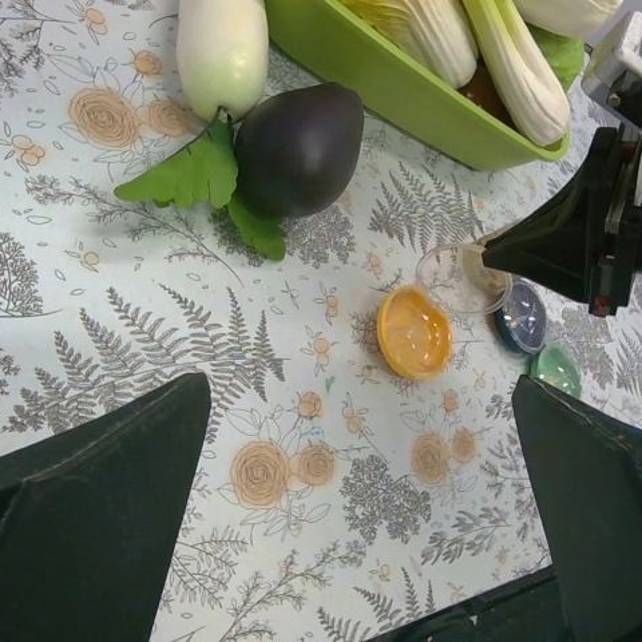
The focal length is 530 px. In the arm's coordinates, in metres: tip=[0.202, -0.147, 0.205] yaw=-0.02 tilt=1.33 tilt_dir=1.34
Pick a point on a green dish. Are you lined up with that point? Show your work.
Green dish: pixel (316, 32)
Going straight down, the gripper lands at: (143, 454)
Error right in the image ≈ 0.058 m
Error up in the image ≈ 0.301 m
Image right, in the arm's axes = (cos(yaw), sin(yaw)) = (cos(-0.02), sin(-0.02)) = (1.000, -0.020)
Image up, in the arm's axes = (-sin(yaw), cos(yaw)) = (0.020, 1.000)
Move = error right × image right + error up × image up = 0.058 × (1.000, -0.020) + 0.301 × (0.020, 1.000) = (0.064, 0.300) m
New position = tip + move = (0.202, -0.147) + (0.064, 0.300) = (0.266, 0.153) m
Length of the move = √(0.064² + 0.300²) = 0.307 m
Lined up (within 0.02 m)? 0.307 ≥ 0.02, so no
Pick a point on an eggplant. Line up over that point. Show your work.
Eggplant: pixel (298, 143)
Going straight down, the gripper lands at: (143, 454)
Error right in the image ≈ 0.040 m
Error up in the image ≈ 0.180 m
Image right, in the arm's axes = (cos(yaw), sin(yaw)) = (cos(-0.02), sin(-0.02)) = (1.000, -0.020)
Image up, in the arm's axes = (-sin(yaw), cos(yaw)) = (0.020, 1.000)
Move = error right × image right + error up × image up = 0.040 × (1.000, -0.020) + 0.180 × (0.020, 1.000) = (0.044, 0.179) m
New position = tip + move = (0.202, -0.147) + (0.044, 0.179) = (0.246, 0.032) m
Length of the move = √(0.044² + 0.179²) = 0.184 m
Lined up already (within 0.02 m)? 0.184 ≥ 0.02, so no
